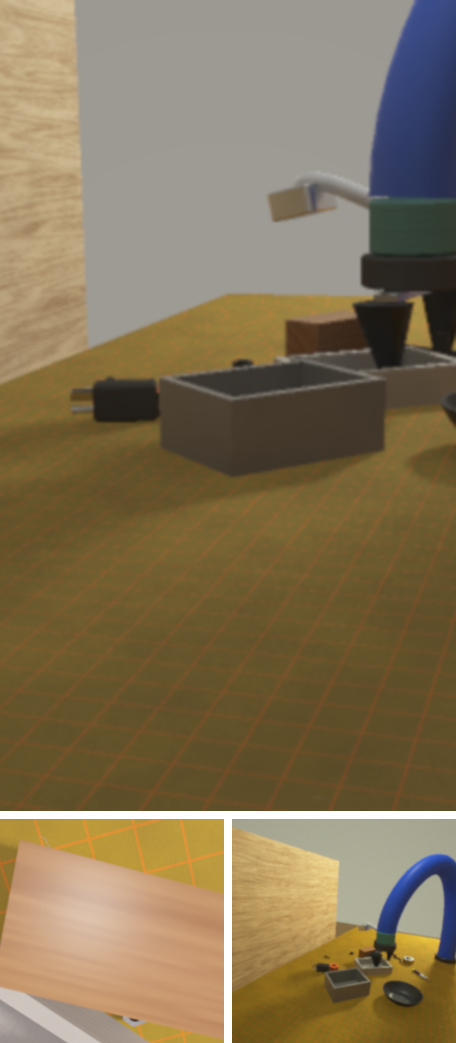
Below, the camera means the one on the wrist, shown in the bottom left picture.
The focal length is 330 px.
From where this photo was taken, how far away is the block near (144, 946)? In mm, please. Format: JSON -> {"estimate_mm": 80}
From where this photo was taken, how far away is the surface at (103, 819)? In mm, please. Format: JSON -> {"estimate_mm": 125}
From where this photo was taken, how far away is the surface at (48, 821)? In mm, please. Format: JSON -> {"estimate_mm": 125}
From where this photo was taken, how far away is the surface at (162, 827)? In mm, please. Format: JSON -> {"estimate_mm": 126}
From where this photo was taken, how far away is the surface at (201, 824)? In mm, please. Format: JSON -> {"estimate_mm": 126}
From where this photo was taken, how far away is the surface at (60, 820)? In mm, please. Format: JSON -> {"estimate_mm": 125}
